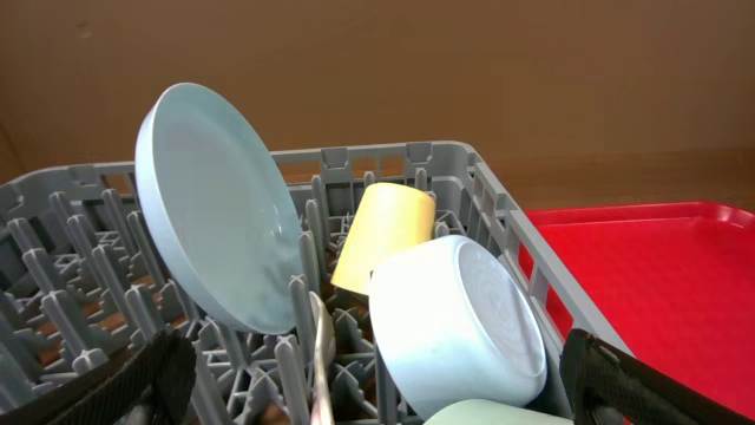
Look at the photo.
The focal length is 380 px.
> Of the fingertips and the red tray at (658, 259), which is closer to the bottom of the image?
the fingertips
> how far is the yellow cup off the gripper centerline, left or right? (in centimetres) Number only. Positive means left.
-1.3
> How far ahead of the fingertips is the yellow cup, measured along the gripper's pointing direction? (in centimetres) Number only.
17.9
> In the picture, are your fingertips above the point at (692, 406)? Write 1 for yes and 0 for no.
1
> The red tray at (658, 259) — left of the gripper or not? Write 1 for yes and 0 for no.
0
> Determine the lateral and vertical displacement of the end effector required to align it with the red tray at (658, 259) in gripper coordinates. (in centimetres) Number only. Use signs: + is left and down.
-28.5, 13.8
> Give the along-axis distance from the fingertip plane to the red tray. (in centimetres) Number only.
25.5
